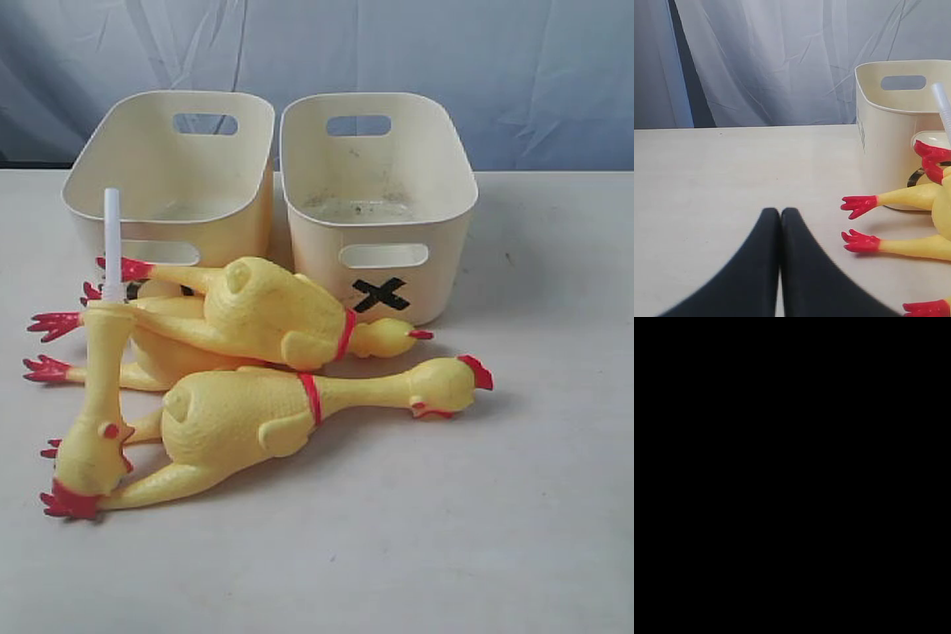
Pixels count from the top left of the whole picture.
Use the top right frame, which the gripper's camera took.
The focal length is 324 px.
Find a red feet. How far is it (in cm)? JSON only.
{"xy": [858, 205], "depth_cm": 37.8}
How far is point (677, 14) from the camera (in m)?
0.858
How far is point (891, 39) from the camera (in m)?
0.728
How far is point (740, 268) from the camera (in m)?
0.077
